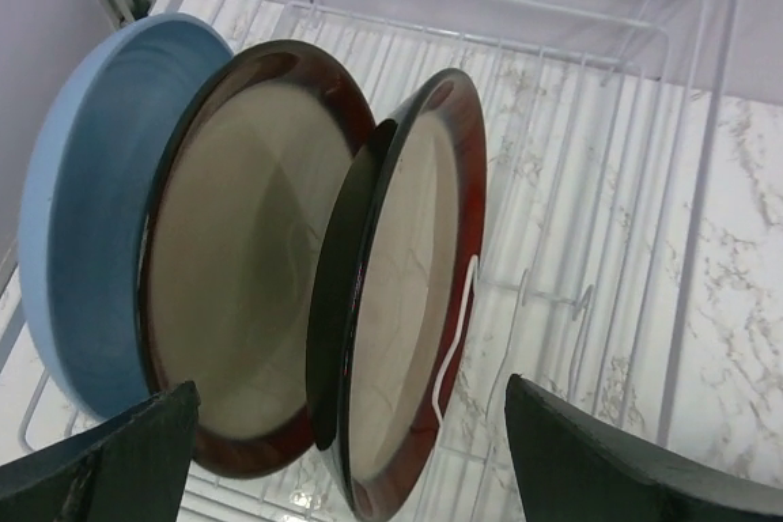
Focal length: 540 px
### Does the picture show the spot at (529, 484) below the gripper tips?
yep

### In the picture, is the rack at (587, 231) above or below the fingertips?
above

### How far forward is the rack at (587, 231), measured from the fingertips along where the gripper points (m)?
0.206 meters

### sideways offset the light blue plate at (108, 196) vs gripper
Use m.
left: 0.098 meters

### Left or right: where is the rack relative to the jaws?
right

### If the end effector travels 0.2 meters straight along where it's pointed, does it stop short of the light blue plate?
nope

